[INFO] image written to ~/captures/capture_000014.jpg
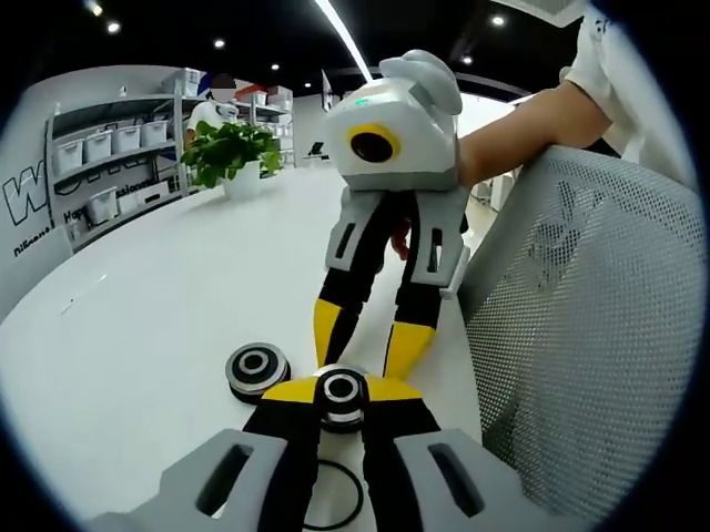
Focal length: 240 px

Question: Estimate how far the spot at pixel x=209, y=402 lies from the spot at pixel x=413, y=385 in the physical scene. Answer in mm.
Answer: 140 millimetres

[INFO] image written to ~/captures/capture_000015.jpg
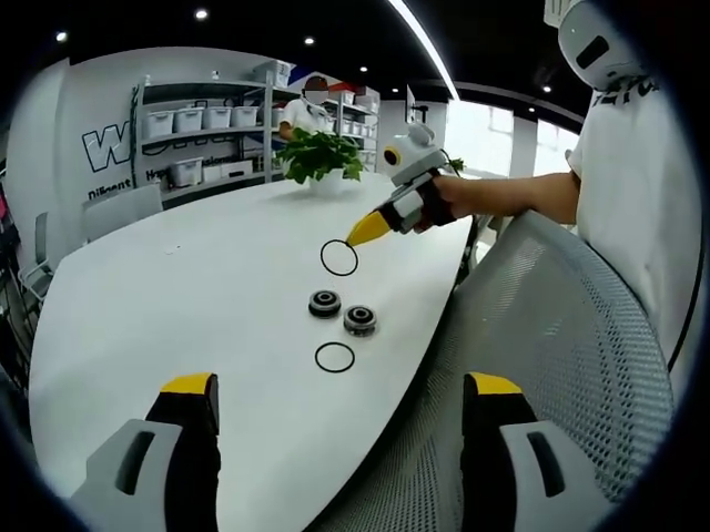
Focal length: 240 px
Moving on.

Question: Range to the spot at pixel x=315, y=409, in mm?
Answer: 191 millimetres

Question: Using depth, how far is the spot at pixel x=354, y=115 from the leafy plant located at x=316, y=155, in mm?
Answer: 4150 millimetres

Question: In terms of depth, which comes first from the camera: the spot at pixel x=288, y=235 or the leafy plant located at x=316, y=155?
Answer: The spot at pixel x=288, y=235

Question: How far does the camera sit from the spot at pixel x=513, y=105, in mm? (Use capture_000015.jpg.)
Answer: 3401 millimetres

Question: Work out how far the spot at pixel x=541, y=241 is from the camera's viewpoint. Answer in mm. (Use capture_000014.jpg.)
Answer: 153 millimetres

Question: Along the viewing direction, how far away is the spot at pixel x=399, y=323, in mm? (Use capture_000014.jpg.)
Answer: 123 millimetres

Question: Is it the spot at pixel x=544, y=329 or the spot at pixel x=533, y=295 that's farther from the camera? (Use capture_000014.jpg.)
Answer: The spot at pixel x=533, y=295

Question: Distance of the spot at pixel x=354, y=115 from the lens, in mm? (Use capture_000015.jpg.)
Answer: 4009 millimetres

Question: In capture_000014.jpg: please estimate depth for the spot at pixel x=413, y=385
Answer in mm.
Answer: 140 millimetres

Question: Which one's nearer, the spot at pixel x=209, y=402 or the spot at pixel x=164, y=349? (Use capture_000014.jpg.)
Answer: The spot at pixel x=209, y=402

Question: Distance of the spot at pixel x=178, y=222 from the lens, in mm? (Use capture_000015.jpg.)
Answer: 665 millimetres

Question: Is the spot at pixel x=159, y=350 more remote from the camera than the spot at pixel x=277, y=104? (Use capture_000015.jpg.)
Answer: No

